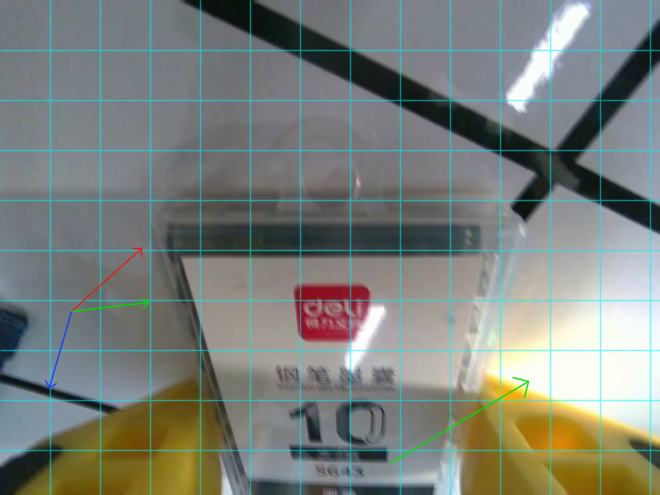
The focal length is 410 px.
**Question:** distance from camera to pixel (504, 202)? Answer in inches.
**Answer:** The depth is 2.6 inches.

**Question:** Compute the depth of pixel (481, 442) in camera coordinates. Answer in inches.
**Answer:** 3.1 inches, roughly.

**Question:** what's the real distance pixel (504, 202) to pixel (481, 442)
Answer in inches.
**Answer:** I'd say 1.9 inches.

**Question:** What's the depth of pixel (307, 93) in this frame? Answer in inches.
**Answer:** It's 2.3 inches away.

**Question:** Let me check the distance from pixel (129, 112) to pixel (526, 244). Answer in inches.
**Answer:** Roughly 2.7 inches in a straight line.

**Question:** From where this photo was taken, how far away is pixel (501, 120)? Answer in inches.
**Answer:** I'd estimate 2.3 inches.

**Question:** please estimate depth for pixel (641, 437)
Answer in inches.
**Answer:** Close to 2.5 inches.

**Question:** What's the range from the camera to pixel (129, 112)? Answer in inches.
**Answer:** Close to 2.4 inches.

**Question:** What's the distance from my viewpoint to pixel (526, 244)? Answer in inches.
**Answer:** The camera is 2.8 inches from pixel (526, 244).

